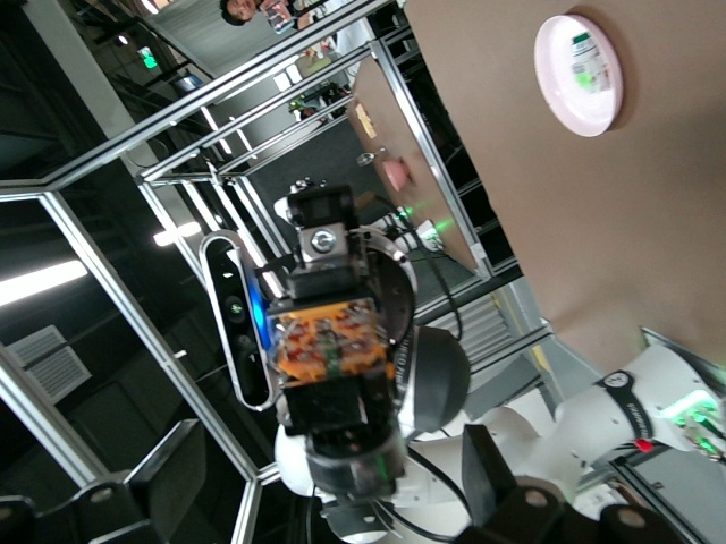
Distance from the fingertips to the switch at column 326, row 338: 5.4 centimeters.
